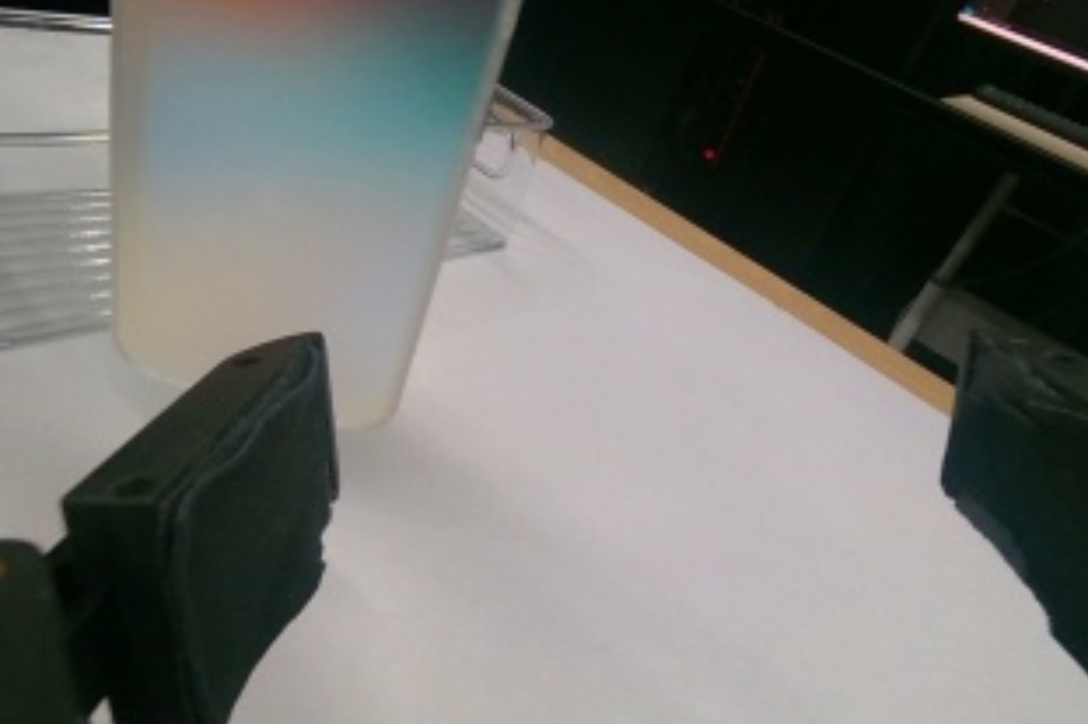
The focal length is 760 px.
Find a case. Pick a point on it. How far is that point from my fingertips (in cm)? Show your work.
Where the fingertips would meet: pixel (636, 366), depth ≈ 11.2 cm
Case: pixel (309, 127), depth ≈ 16.4 cm
Ahead = object depth - fingertip depth = 16.4 - 11.2 = 5.2 cm
Right of the fingertips ≈ -6.6 cm
Down from the fingertips ≈ -4.9 cm
Distance = sqrt(ahead^2 + right^2 + down^2) = sqrt(5.2^2 + (-6.6)^2 + (-4.9)^2) = 9.7 cm
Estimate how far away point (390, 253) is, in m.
0.181
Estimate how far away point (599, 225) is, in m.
0.483
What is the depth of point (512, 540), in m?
0.246
